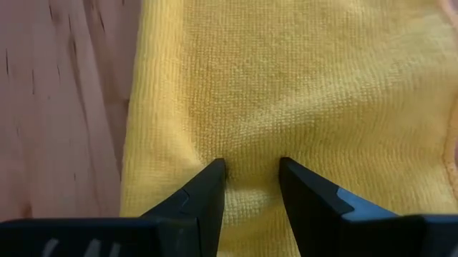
The straight-line distance between the gripper tips and the yellow cloth at (310, 81) is 5 cm.
